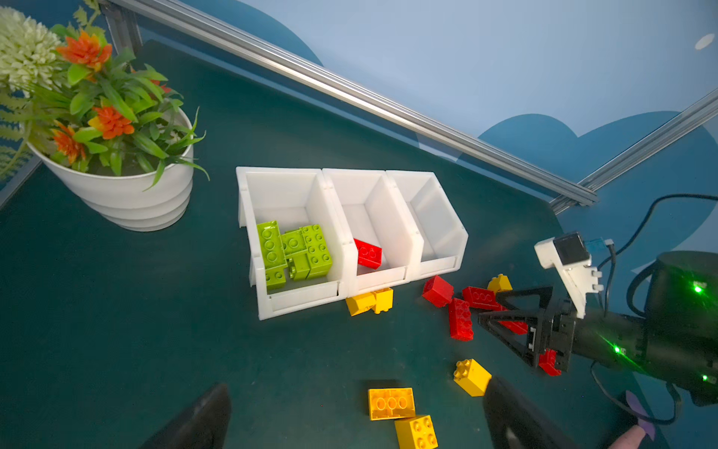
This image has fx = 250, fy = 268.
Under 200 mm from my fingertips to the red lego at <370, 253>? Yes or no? No
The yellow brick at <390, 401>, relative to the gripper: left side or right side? Looks like right.
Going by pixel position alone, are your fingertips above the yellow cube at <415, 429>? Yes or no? Yes.
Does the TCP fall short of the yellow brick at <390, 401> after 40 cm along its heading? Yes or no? No
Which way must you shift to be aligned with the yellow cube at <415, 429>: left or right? Right, that's it.
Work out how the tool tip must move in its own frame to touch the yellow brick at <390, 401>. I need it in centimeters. Measured from the fingertips in the tool frame, the yellow brick at <390, 401> lies 5.0 cm right, 22.1 cm down and 14.3 cm forward.
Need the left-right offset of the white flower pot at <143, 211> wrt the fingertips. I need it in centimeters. Approximately 22.5 cm left.
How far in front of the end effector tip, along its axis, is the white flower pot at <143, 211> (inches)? The white flower pot at <143, 211> is 8.0 in ahead.
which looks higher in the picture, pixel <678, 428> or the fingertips The fingertips are higher in the picture.
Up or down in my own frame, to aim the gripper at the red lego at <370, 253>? In the end effector's frame, pointing straight at the red lego at <370, 253> requires the gripper to move down.
